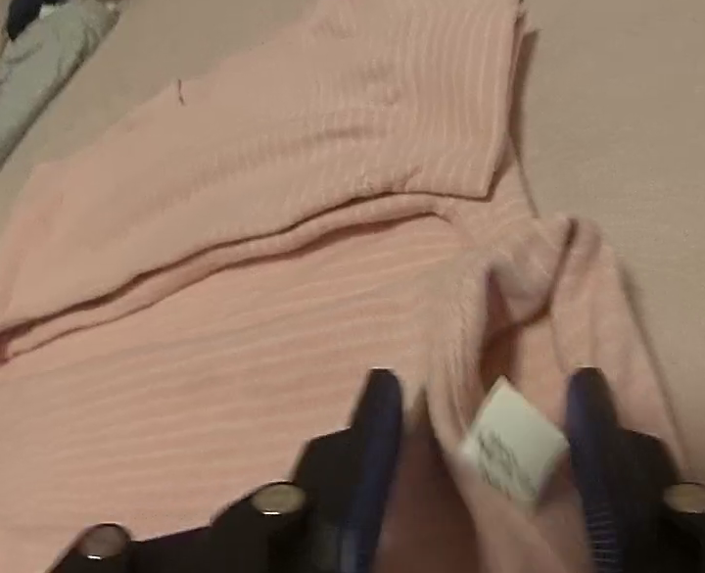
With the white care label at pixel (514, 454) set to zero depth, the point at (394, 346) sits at 0.037 metres.
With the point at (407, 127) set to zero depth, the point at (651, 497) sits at -0.118 metres.
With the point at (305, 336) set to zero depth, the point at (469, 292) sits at -0.036 metres.
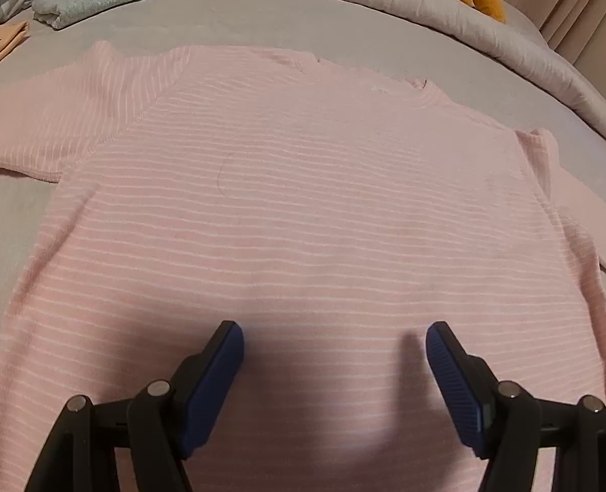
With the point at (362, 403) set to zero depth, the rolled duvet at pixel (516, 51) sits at 0.276 metres.
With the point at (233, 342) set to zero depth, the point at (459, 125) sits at 0.117 metres.
